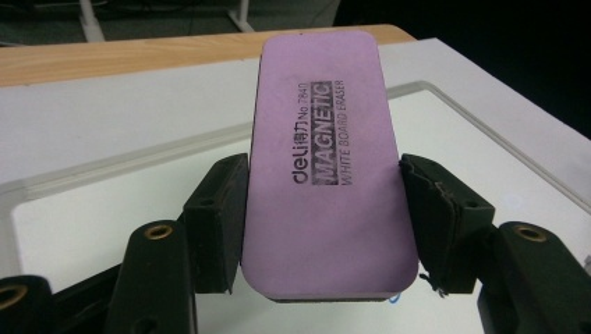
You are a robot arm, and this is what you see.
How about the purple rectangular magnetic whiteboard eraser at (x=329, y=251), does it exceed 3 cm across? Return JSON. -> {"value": true}
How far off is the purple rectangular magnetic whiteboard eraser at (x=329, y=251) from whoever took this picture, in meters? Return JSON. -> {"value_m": 0.081}
